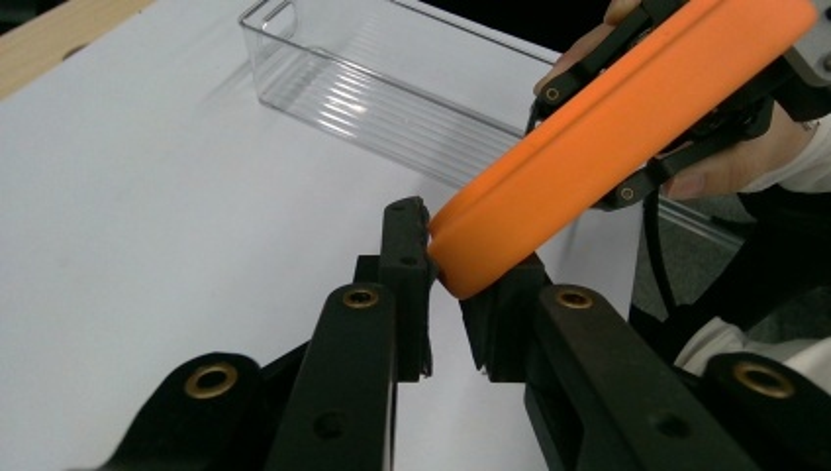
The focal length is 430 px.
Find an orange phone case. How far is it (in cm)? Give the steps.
Position in the image: (581, 148)
Opposite edges: (584, 90), (642, 162)
Apparent size = sqrt((642 - 584)^2 + (162 - 90)^2) = 92 px
Physical size: about 1.8 cm
Depth = focal length * physical size / apparent size = 430 * 1.8 / 92 = 8.4 cm
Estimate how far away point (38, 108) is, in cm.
32.7
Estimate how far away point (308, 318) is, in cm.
27.0
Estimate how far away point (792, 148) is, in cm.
20.1
